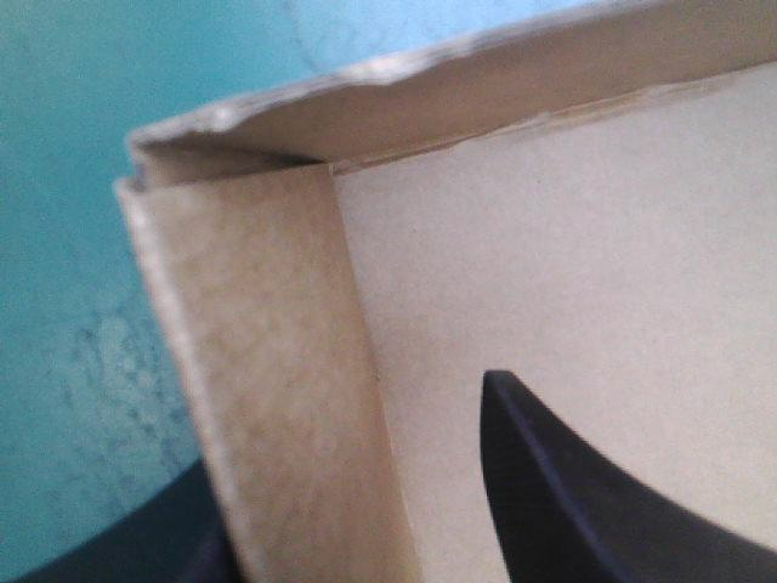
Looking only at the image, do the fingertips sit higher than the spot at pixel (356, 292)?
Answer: No.
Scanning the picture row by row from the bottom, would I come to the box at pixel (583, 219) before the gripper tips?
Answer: No.
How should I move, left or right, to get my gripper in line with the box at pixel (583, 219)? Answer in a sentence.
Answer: The answer is right.
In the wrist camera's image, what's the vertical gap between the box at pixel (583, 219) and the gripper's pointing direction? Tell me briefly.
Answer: 22 mm up in the tool frame.
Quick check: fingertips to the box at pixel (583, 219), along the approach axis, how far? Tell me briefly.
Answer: Approx. 65 mm.
